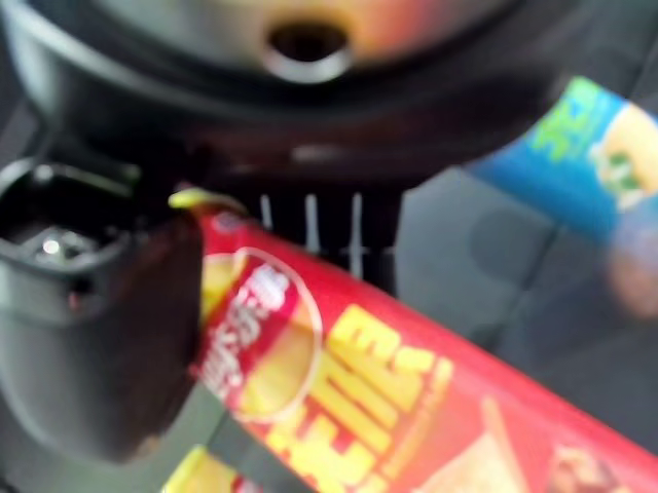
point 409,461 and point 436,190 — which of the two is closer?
point 409,461

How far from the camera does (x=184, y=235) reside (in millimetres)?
63

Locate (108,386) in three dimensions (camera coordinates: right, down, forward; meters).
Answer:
(-0.044, 0.026, 0.062)

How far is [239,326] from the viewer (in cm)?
7.7

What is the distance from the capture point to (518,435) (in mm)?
63

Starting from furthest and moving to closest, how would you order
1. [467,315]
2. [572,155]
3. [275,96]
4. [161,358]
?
[467,315]
[572,155]
[161,358]
[275,96]

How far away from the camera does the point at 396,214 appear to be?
0.103 meters

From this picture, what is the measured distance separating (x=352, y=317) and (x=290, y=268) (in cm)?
2.0

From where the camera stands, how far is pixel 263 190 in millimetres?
85

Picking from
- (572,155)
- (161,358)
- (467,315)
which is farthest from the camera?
(467,315)

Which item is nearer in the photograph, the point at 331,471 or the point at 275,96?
the point at 275,96

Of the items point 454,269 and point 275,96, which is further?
point 454,269

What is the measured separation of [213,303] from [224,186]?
0.097 ft

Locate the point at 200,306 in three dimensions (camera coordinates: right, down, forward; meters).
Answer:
(-0.031, 0.012, 0.076)

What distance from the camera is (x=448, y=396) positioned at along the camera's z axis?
0.066 metres

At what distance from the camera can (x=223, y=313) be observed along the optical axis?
7.8 centimetres

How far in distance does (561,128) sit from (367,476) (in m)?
0.149

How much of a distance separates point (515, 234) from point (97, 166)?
31.8 centimetres

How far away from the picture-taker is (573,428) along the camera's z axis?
0.063 meters

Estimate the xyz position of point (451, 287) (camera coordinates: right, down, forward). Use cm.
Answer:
(11.5, 2.8, 29.2)

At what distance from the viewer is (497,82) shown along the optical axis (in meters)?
0.048
